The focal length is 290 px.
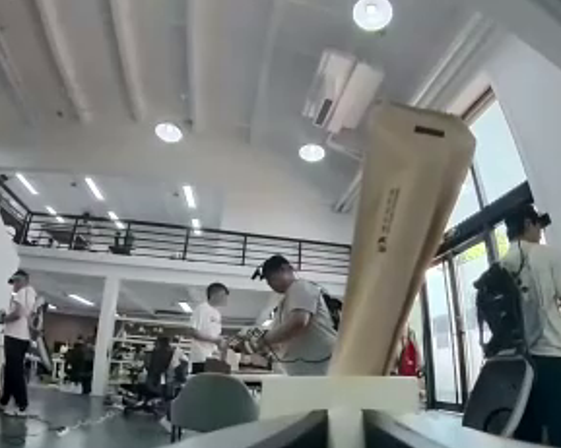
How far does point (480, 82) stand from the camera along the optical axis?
3.58m

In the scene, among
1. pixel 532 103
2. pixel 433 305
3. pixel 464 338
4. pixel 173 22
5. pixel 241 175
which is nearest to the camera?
pixel 532 103

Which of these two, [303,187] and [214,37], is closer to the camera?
[214,37]

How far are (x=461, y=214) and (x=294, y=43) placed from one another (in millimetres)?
4125

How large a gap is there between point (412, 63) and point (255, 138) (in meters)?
3.95

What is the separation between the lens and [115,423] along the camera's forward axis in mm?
2962

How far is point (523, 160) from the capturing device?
2.56 meters

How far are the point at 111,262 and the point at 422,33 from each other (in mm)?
6914

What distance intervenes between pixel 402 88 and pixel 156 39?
15.914 ft

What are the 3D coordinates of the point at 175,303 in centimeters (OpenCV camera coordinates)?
(-244.4, 176.1, 657.4)

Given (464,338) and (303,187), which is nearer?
(464,338)

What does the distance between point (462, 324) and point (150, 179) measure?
22.939 ft

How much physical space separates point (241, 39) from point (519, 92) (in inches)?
185.75

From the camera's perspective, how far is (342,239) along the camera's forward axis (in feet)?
24.01

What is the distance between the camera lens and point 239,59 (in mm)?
5620

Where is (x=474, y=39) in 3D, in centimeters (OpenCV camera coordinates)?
(264.7, -283.8, 340.1)

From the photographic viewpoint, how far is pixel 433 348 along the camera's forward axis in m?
3.93

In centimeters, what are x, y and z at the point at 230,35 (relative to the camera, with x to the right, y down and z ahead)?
(-103.7, -350.2, 520.4)

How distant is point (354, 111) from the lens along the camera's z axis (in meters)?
5.25

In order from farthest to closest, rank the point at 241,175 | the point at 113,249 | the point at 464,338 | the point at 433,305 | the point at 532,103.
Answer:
the point at 241,175 → the point at 113,249 → the point at 433,305 → the point at 464,338 → the point at 532,103

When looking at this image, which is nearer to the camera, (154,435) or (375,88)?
(154,435)

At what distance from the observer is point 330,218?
748.0 centimetres

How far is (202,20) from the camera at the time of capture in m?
4.95
